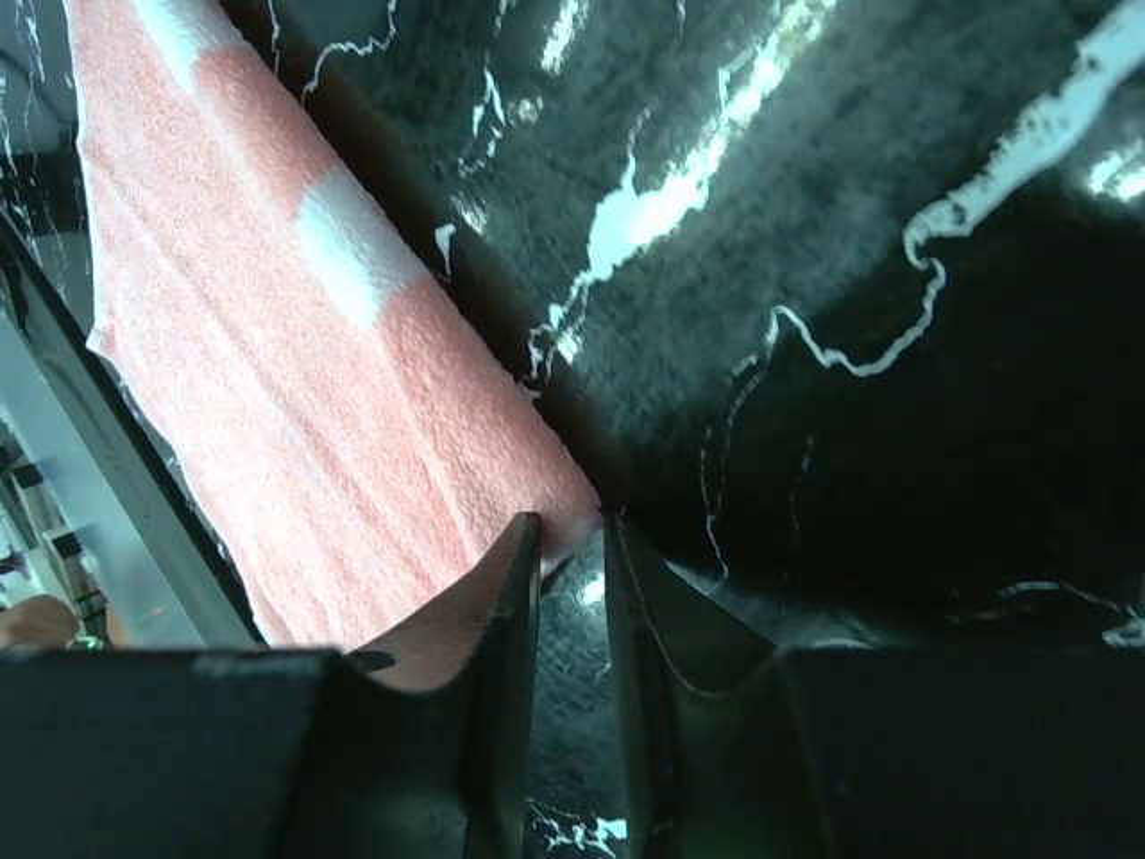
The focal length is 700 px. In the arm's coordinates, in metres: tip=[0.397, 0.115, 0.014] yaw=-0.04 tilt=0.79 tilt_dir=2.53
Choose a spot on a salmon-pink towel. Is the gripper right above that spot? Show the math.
Salmon-pink towel: at (360, 448)
Going straight down, the gripper lands at: (571, 528)
Error right in the image ≈ -0.077 m
Error up in the image ≈ -0.006 m (measured parallel to the ground, though from here the point appears above the landing spot)
Image right, in the arm's axes = (cos(yaw), sin(yaw)) = (cos(-0.04), sin(-0.04)) = (0.999, -0.040)
Image up, in the arm's axes = (-sin(yaw), cos(yaw)) = (0.040, 0.999)
Move = error right × image right + error up × image up = -0.077 × (0.999, -0.040) + (-0.006) × (0.040, 0.999) = (-0.077, -0.003) m
Goal = tip + move = (0.397, 0.115) + (-0.077, -0.003) = (0.320, 0.112) m
Length of the move = √((-0.077)² + (-0.003)²) = 0.077 m
Lined up (within 0.02 m)? 0.077 ≥ 0.02, so no
